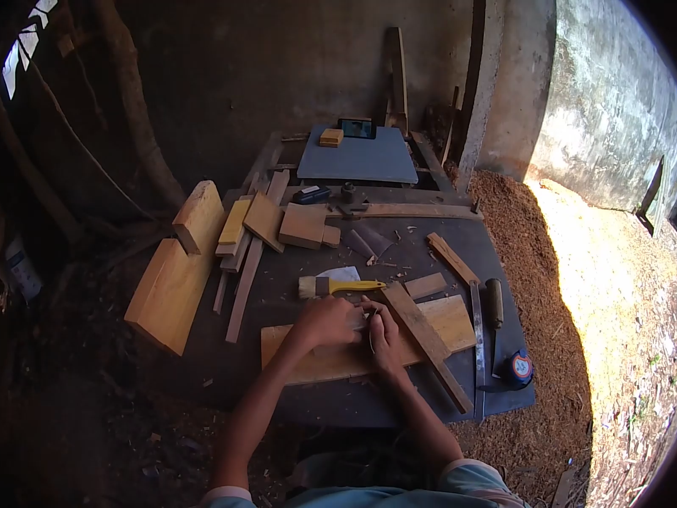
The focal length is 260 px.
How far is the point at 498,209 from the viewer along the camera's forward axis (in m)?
1.502

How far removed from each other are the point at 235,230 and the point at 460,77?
4.698 ft

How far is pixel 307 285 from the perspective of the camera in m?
0.508

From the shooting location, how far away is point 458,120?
114.7cm

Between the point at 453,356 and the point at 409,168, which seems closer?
the point at 453,356

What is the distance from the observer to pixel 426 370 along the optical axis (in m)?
0.427

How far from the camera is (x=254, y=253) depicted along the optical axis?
0.555 m

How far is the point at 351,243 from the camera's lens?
0.615m

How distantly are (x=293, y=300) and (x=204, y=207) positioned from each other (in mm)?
288

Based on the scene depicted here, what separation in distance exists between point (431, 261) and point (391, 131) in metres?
0.738

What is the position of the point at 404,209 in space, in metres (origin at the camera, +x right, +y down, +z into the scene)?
(0.183, -0.122, 0.697)

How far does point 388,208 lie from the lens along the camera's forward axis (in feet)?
2.276

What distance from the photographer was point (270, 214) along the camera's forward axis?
0.590 meters

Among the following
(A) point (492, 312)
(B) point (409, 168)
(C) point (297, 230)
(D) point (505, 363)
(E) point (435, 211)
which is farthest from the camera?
(B) point (409, 168)

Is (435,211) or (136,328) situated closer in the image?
(136,328)

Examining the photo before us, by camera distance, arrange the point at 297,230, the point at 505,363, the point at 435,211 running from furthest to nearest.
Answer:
the point at 435,211 → the point at 297,230 → the point at 505,363

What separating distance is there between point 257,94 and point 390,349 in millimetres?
1379

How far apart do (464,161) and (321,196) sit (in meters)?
0.991

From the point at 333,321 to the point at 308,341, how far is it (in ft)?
0.150

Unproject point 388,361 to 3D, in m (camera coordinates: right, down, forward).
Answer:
(0.077, 0.160, 0.364)

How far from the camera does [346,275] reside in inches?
21.85

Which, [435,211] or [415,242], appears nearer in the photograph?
[415,242]

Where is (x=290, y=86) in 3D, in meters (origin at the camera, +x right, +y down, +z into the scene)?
(-0.232, -0.893, 1.156)
